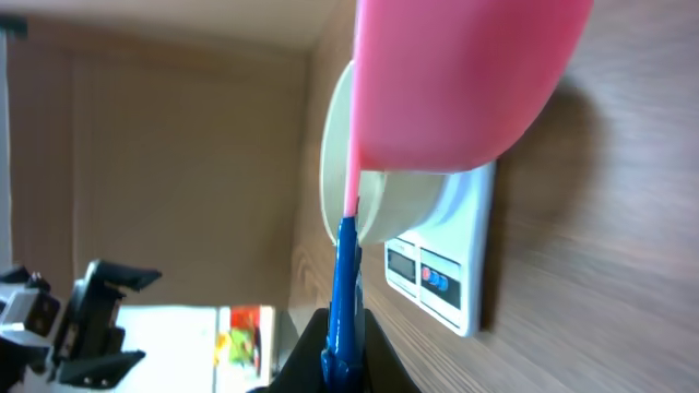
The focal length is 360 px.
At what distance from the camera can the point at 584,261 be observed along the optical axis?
0.206m

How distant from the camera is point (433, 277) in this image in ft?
1.053

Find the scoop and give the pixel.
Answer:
(459, 88)

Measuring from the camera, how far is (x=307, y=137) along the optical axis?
3.188 ft

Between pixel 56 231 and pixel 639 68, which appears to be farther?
pixel 56 231

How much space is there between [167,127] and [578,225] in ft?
3.210

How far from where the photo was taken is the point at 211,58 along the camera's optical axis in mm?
965

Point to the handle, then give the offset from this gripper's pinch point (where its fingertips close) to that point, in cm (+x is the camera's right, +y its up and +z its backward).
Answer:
[344, 285], offset (0.0, 1.6, 1.9)

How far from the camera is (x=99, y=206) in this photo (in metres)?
0.910

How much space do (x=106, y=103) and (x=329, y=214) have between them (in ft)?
2.747

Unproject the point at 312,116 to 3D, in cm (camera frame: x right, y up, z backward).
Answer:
(-8.5, 20.5, -91.3)

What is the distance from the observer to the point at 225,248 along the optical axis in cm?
101.7

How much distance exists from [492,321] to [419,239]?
9.5 cm

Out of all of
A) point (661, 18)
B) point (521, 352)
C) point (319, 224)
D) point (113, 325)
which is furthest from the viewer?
point (319, 224)

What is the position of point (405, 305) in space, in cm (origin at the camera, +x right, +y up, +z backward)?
(6.9, -12.5, -40.5)

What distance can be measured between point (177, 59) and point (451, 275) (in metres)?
0.945

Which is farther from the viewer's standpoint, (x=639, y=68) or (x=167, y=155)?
(x=167, y=155)

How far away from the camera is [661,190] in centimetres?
17.2

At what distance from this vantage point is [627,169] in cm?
18.7
